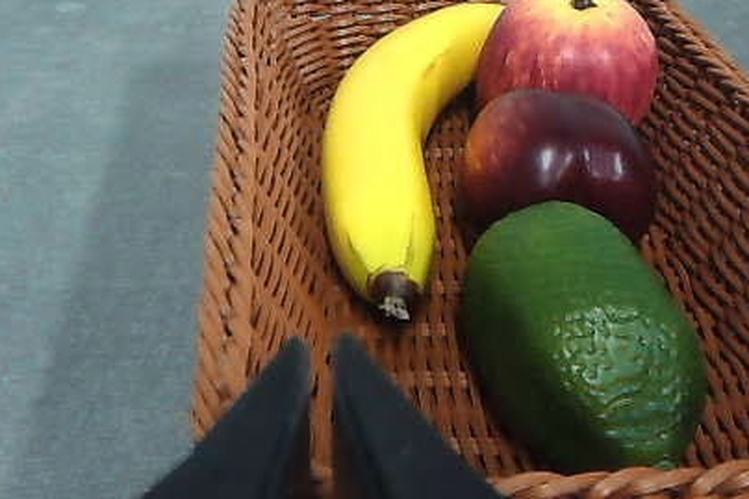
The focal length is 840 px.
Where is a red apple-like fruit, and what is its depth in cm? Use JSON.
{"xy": [570, 43], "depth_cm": 31.3}
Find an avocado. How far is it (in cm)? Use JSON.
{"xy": [581, 334], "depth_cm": 21.3}
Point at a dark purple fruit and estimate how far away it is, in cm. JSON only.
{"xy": [557, 154], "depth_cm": 26.9}
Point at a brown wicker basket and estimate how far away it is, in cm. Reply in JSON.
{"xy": [253, 195], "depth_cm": 25.5}
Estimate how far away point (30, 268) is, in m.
0.313
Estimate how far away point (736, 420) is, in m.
0.246
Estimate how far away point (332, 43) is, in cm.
39.6
